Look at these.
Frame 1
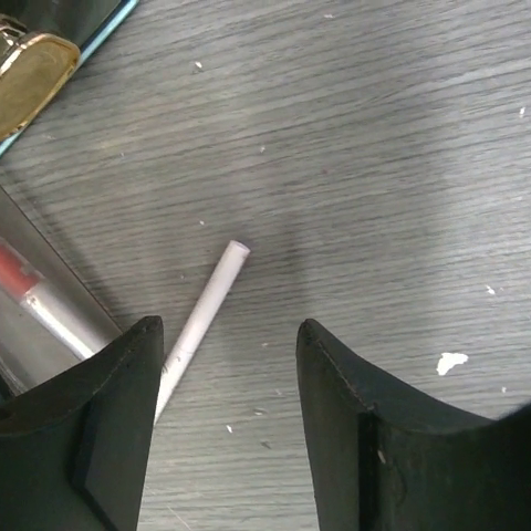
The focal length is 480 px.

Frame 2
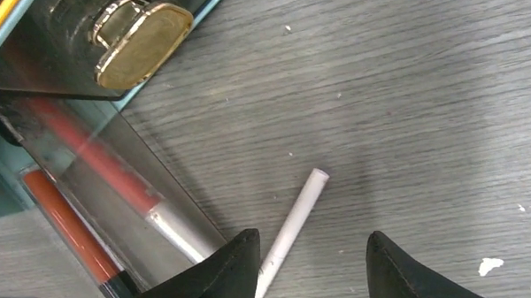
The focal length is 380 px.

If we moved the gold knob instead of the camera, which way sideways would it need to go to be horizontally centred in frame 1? Right
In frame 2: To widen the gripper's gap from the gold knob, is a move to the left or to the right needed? Right
